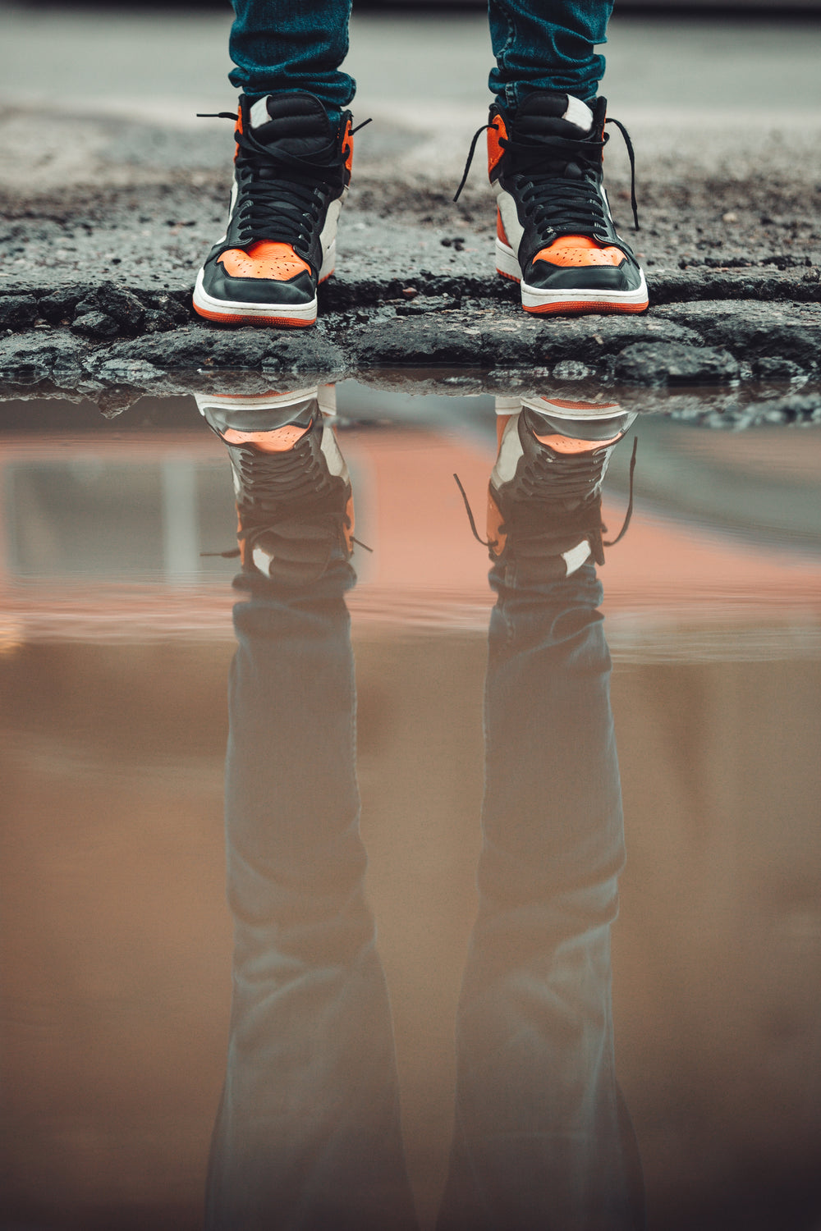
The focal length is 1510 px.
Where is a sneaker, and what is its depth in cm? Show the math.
Pixel: (277, 213)
Opposite edges: (250, 324), (309, 95)
Span in the image = sqrt((309 - 250)^2 + (324 - 95)^2) = 236 px
Real span: about 20.1 cm
Distance from the camera = focal length * real span / span in the image = 1510 * 20.1 / 236 = 128.6 cm
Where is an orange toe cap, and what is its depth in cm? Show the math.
Pixel: (263, 261)
Opposite edges: (218, 260), (307, 263)
Span in the image = sqrt((307 - 218)^2 + (263 - 260)^2) = 89 px
Real span: about 7.4 cm
Distance from the camera = focal length * real span / span in the image = 1510 * 7.4 / 89 = 125.6 cm
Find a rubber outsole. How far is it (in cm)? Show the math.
Pixel: (565, 297)
Opposite edges: (496, 271), (645, 310)
Span in the image = sqrt((645 - 496)^2 + (310 - 271)^2) = 154 px
Real span: about 12.9 cm
Distance from the camera = focal length * real span / span in the image = 1510 * 12.9 / 154 = 126.5 cm
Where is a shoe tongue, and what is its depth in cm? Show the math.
Pixel: (291, 123)
Opposite edges: (249, 111), (332, 134)
Span in the image = sqrt((332 - 249)^2 + (134 - 111)^2) = 86 px
Real span: about 7.4 cm
Distance from the camera = focal length * real span / span in the image = 1510 * 7.4 / 86 = 129.9 cm
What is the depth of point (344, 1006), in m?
0.670
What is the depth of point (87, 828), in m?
0.723
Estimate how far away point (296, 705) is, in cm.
78.6
